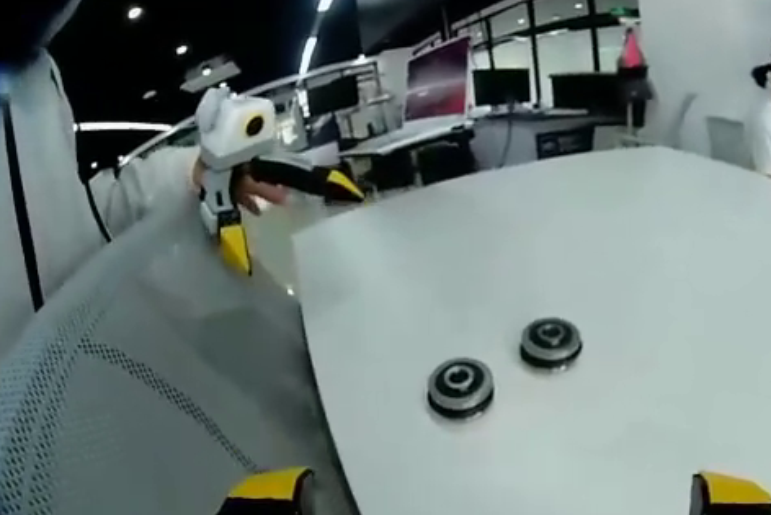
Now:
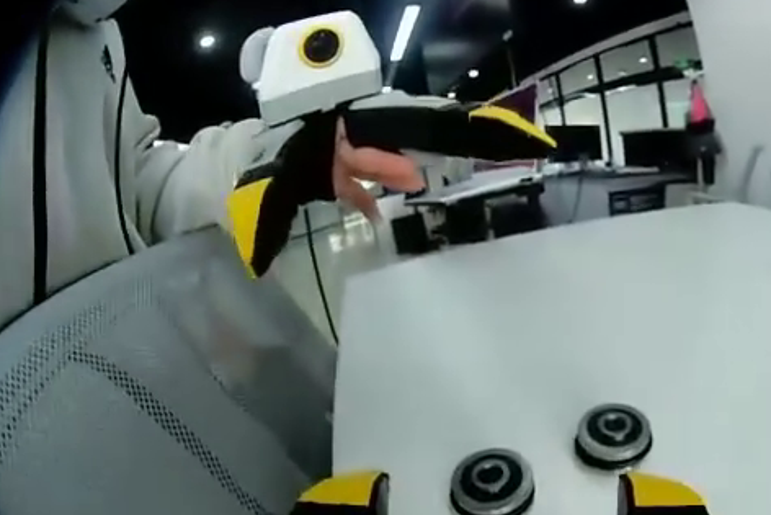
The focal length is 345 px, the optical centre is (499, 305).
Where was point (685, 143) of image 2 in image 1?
[617, 89]
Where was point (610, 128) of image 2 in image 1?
[539, 71]
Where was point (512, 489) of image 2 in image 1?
[477, 387]
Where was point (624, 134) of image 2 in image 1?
[554, 77]
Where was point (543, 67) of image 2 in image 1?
[474, 12]
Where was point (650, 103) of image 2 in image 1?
[582, 48]
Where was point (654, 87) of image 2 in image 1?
[587, 32]
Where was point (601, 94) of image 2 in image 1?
[532, 37]
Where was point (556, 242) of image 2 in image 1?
[489, 187]
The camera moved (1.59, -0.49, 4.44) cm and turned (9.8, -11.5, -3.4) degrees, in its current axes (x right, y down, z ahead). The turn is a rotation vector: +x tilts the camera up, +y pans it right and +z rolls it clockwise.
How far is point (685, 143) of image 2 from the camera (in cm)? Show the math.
Same point in image 1: (617, 89)
Lens distortion: too large to triangulate
Depth by eye ≈ 191.8 cm
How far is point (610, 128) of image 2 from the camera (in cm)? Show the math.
Same point in image 1: (539, 71)
Lens distortion: too large to triangulate
Depth by eye ≈ 335.3 cm
